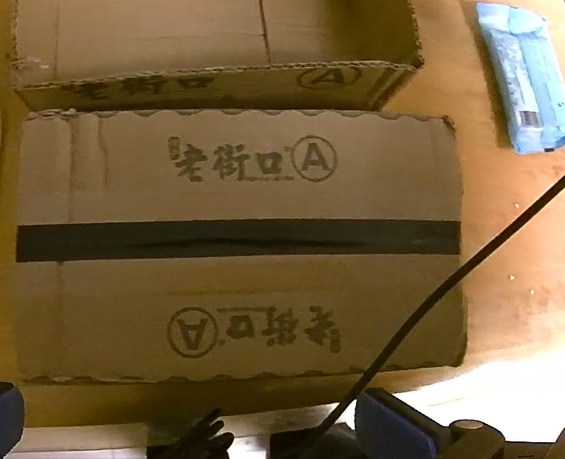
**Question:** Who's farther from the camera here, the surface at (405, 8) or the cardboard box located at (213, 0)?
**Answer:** The cardboard box located at (213, 0), by depth.

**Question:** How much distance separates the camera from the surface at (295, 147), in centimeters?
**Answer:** 25.4 cm, roughly.

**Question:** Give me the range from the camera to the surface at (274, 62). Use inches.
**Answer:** I'd estimate 13.6 in.

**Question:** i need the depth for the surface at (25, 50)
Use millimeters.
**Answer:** 264 mm, roughly.

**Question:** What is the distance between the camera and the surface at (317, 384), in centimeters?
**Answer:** Somewhere near 32.3 cm.

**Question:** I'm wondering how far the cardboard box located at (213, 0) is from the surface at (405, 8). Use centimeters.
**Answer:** approx 13.7 cm

